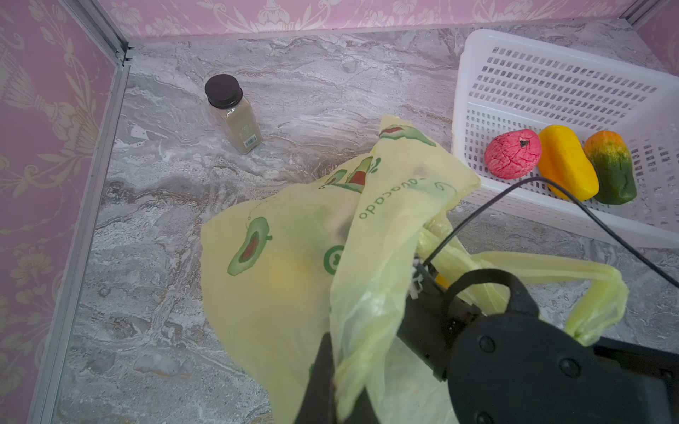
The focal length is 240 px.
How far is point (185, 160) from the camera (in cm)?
38.1
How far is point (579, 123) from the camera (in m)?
0.426
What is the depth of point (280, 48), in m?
0.479
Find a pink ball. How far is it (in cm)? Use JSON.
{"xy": [515, 149], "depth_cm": 34.4}
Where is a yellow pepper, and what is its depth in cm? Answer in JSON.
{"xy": [564, 165], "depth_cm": 36.0}
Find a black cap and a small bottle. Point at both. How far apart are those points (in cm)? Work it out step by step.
Black cap: at (222, 87), depth ≈ 30.1 cm
Small bottle: at (232, 108), depth ≈ 30.9 cm
Gap in the image plane ≈ 2.3 cm
Depth gap = 30.9 − 30.1 = 0.8 cm
Total distance = √(gap in the image plane² + depth gap²) = √(2.3² + 0.8²) = 2.4 cm
